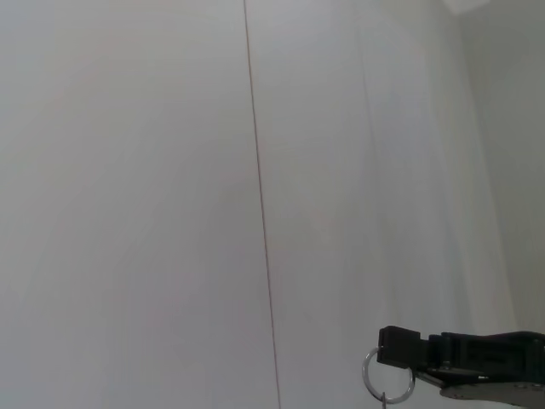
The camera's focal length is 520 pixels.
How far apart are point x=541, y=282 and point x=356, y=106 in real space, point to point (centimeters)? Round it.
90
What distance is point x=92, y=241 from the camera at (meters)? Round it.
0.46
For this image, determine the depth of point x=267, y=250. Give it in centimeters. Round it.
65
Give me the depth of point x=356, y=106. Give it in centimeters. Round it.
94
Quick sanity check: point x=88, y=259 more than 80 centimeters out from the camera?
no
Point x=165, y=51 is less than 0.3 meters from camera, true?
no
